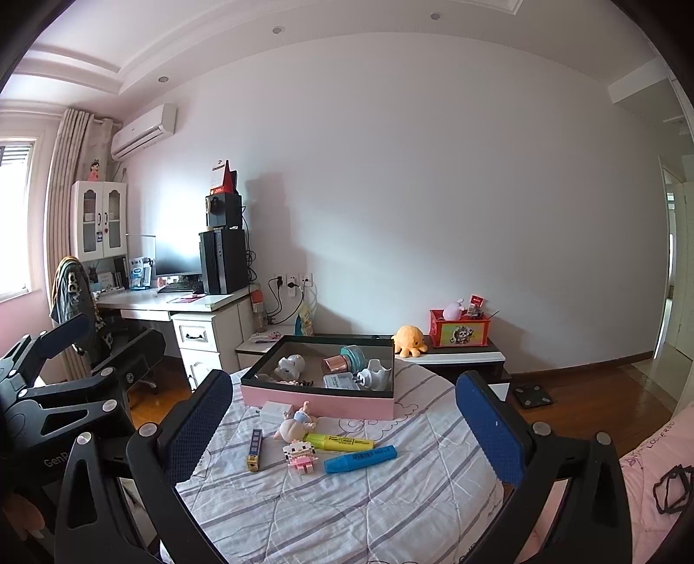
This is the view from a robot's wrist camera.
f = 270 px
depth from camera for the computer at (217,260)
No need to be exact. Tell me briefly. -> About 138 centimetres.
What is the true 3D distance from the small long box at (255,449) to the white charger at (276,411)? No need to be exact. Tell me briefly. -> Straight line: 10 centimetres.
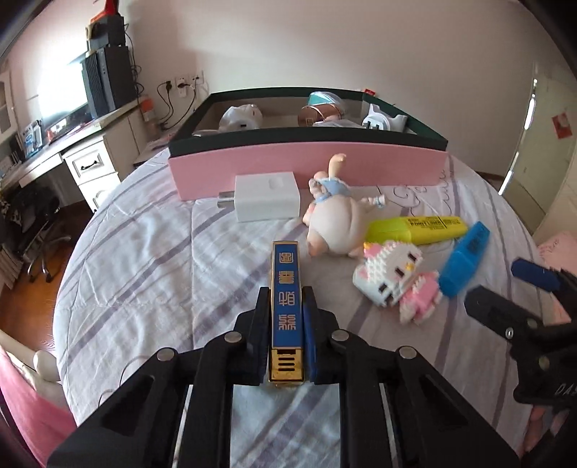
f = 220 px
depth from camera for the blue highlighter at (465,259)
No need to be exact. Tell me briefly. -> About 12 centimetres.
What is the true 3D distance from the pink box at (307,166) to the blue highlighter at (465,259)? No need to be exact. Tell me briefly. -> Straight line: 15 centimetres.
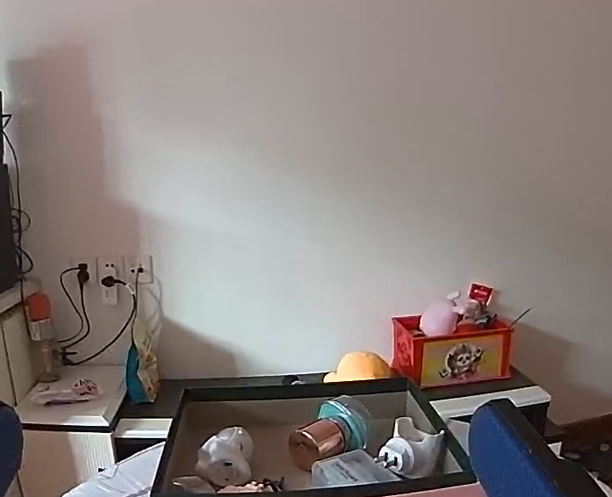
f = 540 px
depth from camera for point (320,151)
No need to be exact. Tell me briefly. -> About 161 centimetres.
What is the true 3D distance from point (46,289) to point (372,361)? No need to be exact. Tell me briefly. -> Straight line: 100 centimetres.
